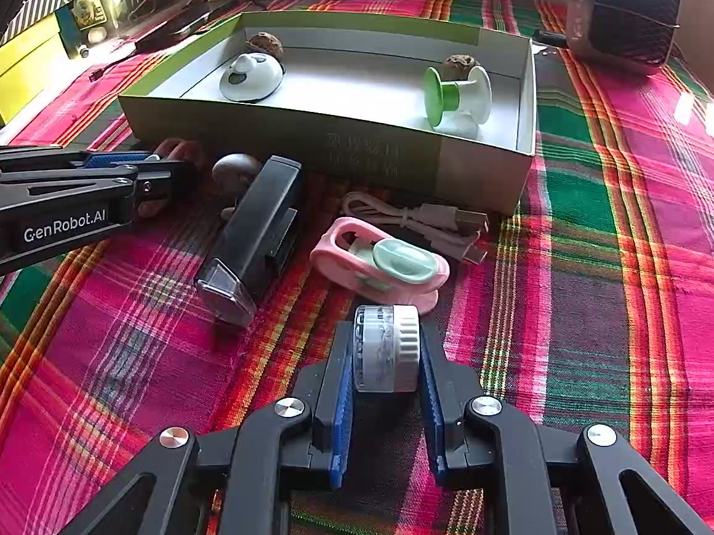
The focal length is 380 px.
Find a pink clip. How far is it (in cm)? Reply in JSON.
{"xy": [383, 272], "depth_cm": 12.6}
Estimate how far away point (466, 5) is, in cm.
38.8
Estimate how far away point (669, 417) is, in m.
0.10
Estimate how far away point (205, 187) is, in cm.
18.1
